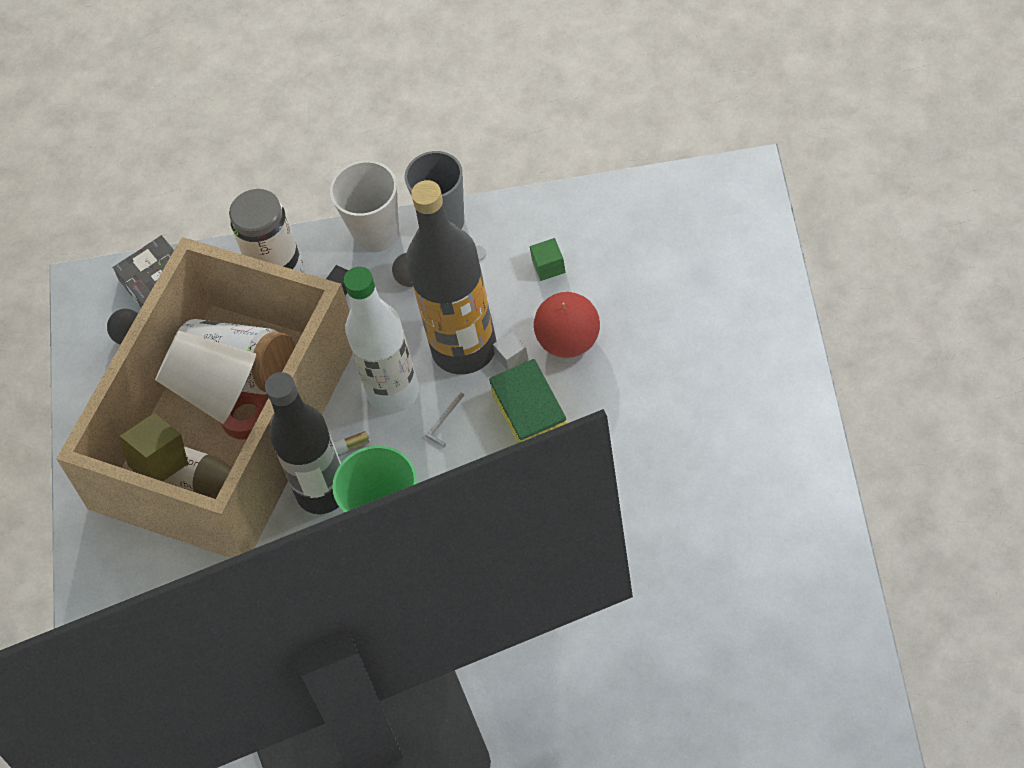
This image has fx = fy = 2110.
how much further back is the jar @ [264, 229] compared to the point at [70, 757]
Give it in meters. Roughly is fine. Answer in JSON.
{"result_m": 0.4}
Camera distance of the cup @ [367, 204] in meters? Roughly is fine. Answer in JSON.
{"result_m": 2.5}
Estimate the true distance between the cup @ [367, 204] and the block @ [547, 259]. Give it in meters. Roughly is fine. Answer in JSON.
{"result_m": 0.2}
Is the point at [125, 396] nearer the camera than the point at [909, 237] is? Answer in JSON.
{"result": true}
